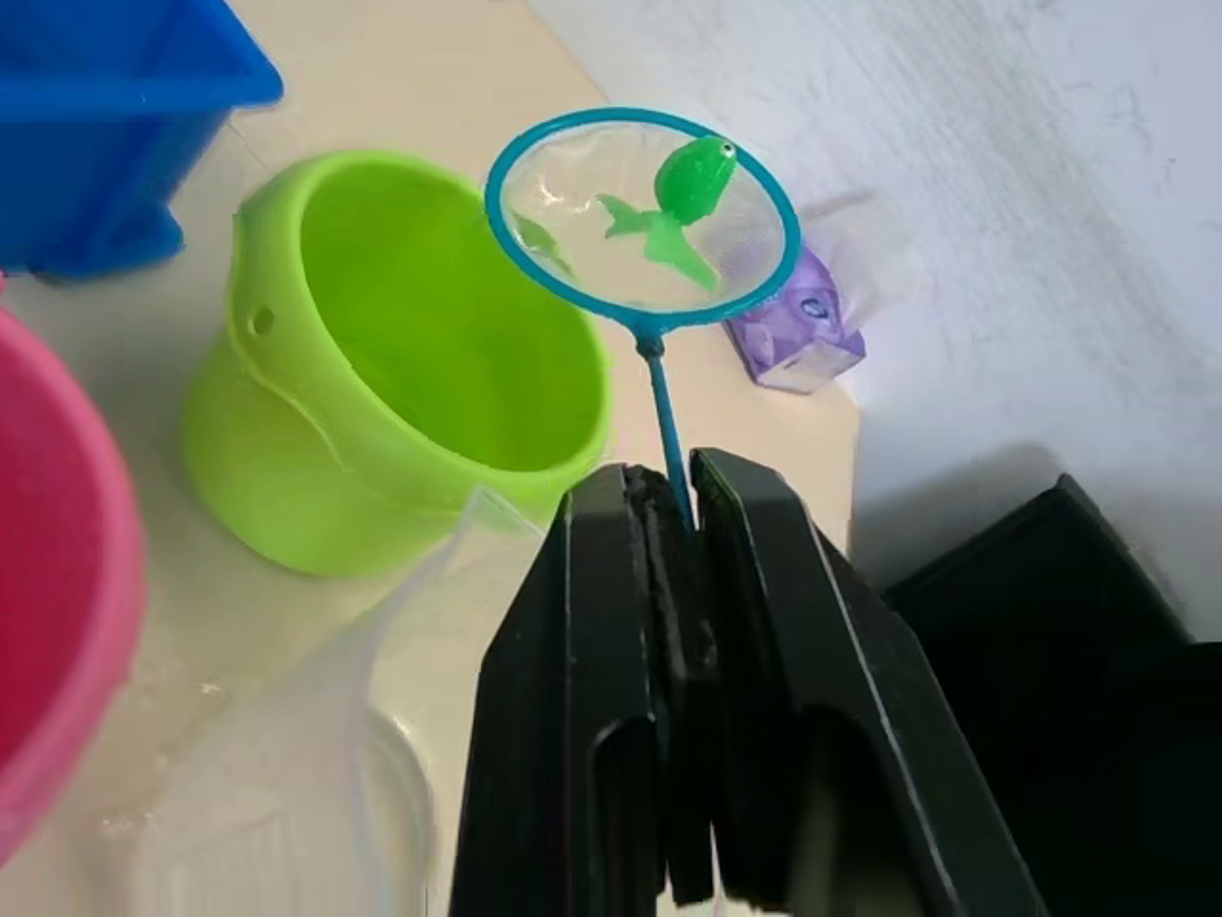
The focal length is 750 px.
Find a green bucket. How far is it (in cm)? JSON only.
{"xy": [325, 469], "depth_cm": 19.5}
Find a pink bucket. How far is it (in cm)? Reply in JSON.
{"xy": [69, 520], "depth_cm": 13.3}
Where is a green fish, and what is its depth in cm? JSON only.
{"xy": [694, 176], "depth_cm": 18.3}
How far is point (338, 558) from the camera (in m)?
0.23
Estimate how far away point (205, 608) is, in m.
0.21
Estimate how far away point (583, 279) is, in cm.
16.9
